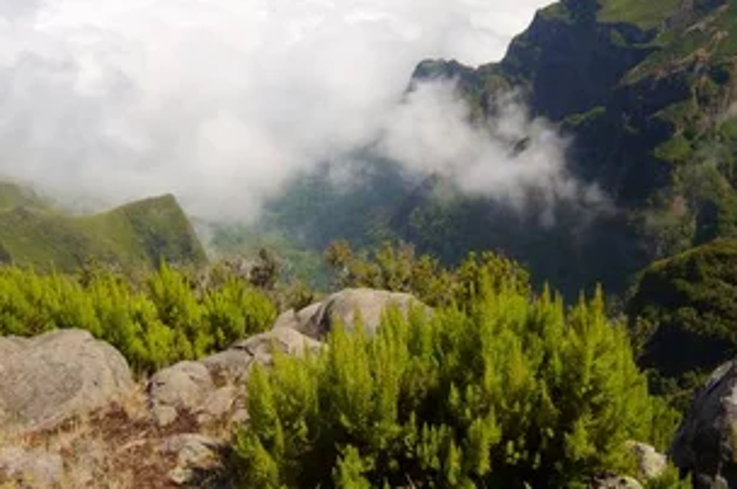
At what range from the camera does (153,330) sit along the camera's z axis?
19.1 meters

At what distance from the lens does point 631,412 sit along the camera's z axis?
411 inches

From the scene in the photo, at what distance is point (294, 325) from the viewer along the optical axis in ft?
81.3

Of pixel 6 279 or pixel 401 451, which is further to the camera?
pixel 6 279

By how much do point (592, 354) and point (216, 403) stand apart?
850 cm

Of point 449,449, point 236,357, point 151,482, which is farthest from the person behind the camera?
point 236,357

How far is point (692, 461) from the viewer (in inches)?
440

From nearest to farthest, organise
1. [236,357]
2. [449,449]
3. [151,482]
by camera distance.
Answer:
[449,449] → [151,482] → [236,357]

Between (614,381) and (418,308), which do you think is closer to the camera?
(614,381)

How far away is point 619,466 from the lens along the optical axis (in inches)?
410

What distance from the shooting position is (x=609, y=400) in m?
10.2

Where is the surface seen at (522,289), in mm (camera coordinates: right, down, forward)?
(3251, 934, 15919)

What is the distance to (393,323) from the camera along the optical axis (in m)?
12.6

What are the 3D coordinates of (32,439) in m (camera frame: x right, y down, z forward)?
(-5.90, 3.41, 14.91)

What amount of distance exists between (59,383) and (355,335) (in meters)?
7.66

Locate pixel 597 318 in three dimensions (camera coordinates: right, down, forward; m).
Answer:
(3.28, 1.05, 10.77)

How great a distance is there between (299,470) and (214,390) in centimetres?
621

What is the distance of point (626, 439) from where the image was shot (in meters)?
10.4

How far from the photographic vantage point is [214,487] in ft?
41.3

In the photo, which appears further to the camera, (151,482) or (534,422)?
(151,482)

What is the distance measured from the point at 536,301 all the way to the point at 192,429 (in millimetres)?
6960

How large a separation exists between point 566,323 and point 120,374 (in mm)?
10183

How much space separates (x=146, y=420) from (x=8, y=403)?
8.92 ft
